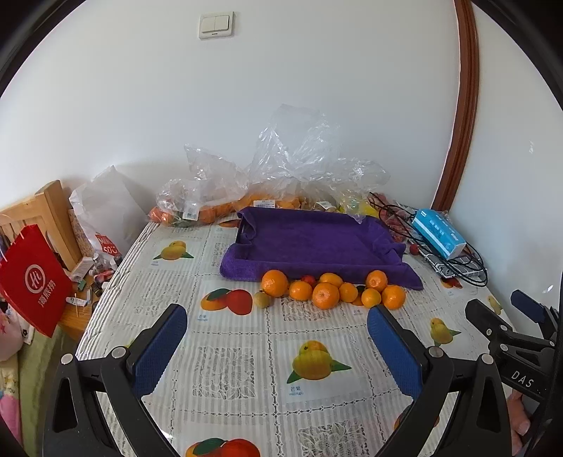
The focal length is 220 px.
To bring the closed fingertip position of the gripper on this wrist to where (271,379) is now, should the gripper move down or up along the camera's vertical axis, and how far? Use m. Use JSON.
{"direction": "down", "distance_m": 0.130}

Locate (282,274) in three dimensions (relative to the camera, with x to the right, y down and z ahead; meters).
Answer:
(0.007, 0.047, 0.341)

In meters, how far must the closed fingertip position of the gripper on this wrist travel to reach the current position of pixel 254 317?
0.20

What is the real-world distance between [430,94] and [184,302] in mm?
860

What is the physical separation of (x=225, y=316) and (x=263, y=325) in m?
0.06

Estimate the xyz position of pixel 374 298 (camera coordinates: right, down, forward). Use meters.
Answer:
(0.157, 0.089, 0.322)

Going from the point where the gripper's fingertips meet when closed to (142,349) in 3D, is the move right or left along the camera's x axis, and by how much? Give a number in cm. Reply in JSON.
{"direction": "left", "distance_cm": 5.2}

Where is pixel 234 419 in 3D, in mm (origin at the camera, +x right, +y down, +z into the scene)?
(-49, 198, 181)

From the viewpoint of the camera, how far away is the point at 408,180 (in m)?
0.62

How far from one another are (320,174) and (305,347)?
358 millimetres

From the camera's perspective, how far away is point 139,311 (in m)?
0.29

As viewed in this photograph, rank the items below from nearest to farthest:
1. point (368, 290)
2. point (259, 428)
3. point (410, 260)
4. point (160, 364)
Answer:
1. point (160, 364)
2. point (259, 428)
3. point (368, 290)
4. point (410, 260)

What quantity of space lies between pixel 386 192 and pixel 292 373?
63.7 centimetres

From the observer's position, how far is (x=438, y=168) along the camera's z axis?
59.1 cm

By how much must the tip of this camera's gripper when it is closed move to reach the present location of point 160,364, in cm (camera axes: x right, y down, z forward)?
(-5.0, 1.6, -5.9)

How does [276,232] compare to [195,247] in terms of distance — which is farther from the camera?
[276,232]

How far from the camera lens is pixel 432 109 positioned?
0.46 m

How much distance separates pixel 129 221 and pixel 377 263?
64.3 cm

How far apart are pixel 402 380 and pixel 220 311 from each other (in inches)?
11.29

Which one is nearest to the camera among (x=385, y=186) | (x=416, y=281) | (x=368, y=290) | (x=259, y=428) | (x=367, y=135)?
(x=259, y=428)

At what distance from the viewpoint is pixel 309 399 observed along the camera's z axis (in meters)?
0.21

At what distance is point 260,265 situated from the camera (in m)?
0.35

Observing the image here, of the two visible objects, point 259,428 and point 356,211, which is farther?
point 356,211

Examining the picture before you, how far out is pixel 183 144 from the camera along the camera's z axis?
0.52m

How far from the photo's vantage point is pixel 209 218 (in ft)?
1.65

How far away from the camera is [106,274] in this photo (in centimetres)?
54.1

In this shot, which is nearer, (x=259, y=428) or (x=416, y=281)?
(x=259, y=428)
